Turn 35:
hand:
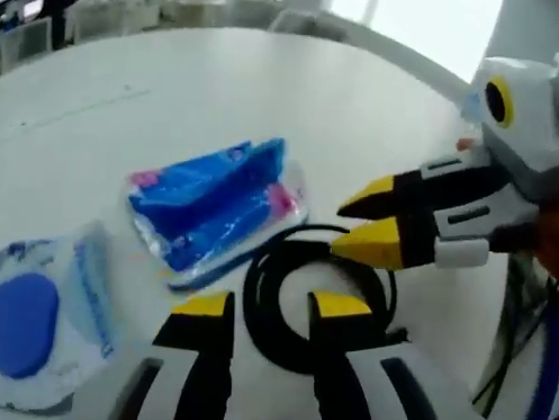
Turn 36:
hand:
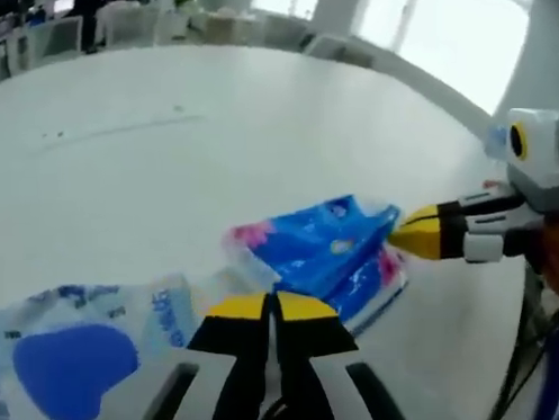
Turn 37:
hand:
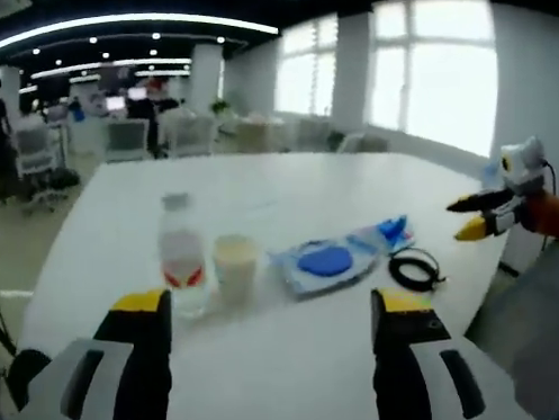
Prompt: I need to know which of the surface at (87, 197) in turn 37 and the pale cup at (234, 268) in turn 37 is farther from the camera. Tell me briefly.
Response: The surface at (87, 197) in turn 37, by depth.

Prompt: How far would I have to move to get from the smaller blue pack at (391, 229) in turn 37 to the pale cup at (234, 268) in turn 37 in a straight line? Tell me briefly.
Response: ~37.9cm

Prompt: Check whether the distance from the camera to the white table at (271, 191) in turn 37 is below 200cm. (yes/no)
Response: yes

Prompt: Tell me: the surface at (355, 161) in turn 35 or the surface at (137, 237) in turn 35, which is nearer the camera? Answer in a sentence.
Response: Pretty sure it's the surface at (137, 237) in turn 35.

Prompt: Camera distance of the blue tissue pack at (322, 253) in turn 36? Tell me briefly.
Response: Estimated at 16.5cm.

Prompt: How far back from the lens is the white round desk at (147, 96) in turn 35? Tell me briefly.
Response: 28.7cm.

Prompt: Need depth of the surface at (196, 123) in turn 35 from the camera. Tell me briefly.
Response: Estimated at 26.6cm.

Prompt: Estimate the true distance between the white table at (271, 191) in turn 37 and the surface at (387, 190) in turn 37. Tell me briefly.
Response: Roughly 48.0cm in a straight line.

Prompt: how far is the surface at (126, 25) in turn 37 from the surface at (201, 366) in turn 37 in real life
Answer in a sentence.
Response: They're about 574.0cm apart.

